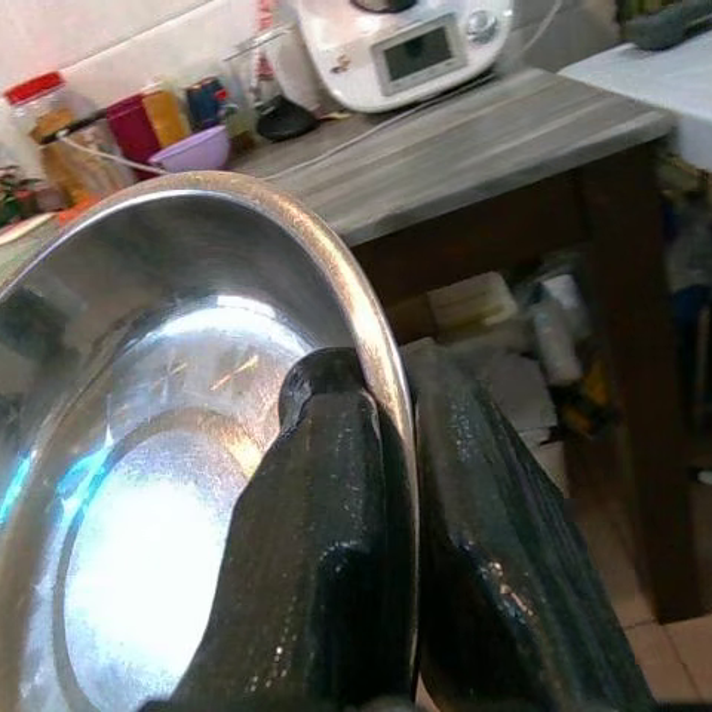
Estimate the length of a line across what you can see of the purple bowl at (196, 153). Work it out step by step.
True size ≈ 11.6 cm
Edge pixels: (159, 166), (228, 143)
Apparent size = √((228 − 159)² + (166 − 143)²) = 73 px
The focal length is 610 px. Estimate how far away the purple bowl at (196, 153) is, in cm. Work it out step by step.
Distance from the camera = focal length × true size / apparent size = 610 × 11.6 / 73 = 96.9 cm
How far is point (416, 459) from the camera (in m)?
0.075
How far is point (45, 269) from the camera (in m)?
0.159
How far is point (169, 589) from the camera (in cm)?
13.9
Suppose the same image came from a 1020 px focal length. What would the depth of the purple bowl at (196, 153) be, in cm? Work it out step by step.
Distance from the camera = focal length × true size / apparent size = 1020 × 11.6 / 73 = 162.1 cm
